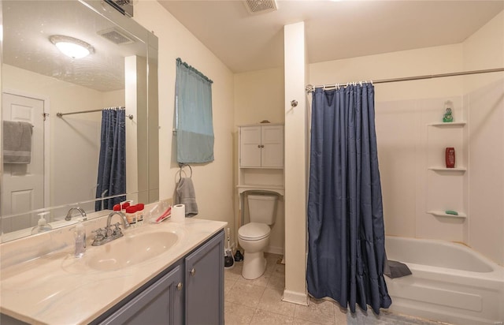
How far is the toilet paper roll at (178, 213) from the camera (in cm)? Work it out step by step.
Edge pixels: (178, 204), (178, 222)
Real size ≈ 12.6 cm
Size in the image = 222 − 204 = 18 px
Focal length ≈ 200 px
Depth = focal length × real size / size in the image = 200 × 12.6 / 18 = 140.0 cm
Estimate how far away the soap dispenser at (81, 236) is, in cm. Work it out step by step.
Edge pixels: (79, 220), (79, 257)
Real size ≈ 17.2 cm
Size in the image = 257 − 220 = 37 px
Depth = focal length × real size / size in the image = 200 × 17.2 / 37 = 93.0 cm
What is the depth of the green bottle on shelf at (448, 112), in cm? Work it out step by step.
Edge pixels: (448, 100), (447, 122)
Real size ≈ 24.1 cm
Size in the image = √((448 − 447)² + (122 − 100)²) = 22 px
Depth = focal length × real size / size in the image = 200 × 24.1 / 22 = 219.1 cm
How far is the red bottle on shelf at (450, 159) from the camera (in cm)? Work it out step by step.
Edge pixels: (450, 147), (450, 168)
Real size ≈ 22.2 cm
Size in the image = 168 − 147 = 21 px
Depth = focal length × real size / size in the image = 200 × 22.2 / 21 = 211.4 cm
